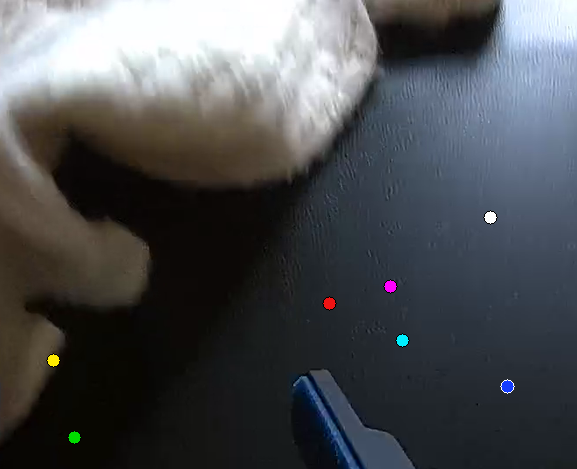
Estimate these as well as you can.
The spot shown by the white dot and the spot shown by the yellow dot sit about 193 mm from each other.
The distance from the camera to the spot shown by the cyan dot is 190 mm.
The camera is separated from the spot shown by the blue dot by 172 mm.
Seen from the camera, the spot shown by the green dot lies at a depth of 201 mm.
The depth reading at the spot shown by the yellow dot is 217 mm.
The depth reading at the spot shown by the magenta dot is 200 mm.
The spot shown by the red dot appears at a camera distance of 203 mm.
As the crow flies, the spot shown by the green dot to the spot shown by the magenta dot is 142 mm.
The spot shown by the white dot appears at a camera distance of 201 mm.
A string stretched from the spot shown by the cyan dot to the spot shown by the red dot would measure 32 mm.
